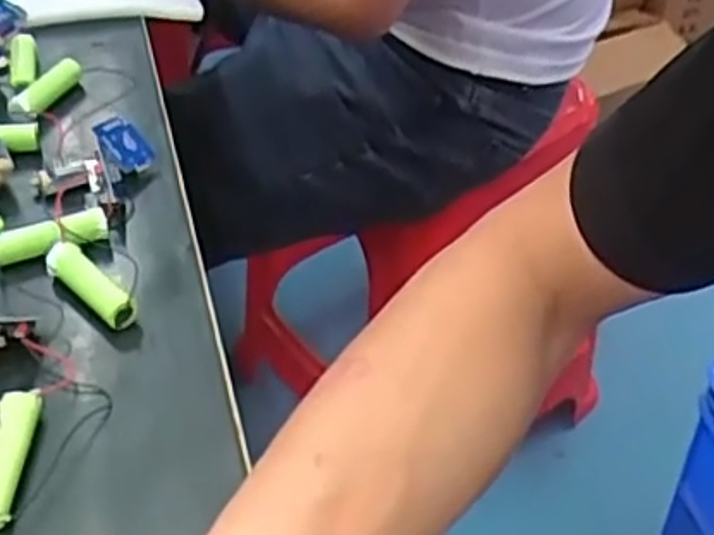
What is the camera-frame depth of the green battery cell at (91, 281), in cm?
41.6
